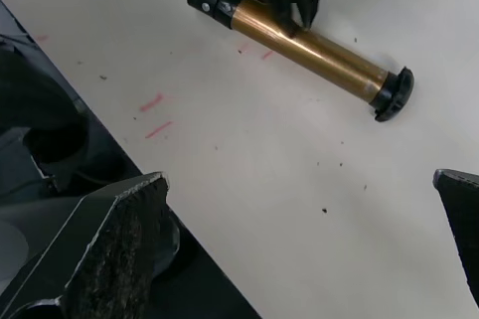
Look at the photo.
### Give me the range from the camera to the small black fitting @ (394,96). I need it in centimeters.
27.8 cm.

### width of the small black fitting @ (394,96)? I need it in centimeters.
2.0 cm.

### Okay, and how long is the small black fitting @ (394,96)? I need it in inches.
1.7 in.

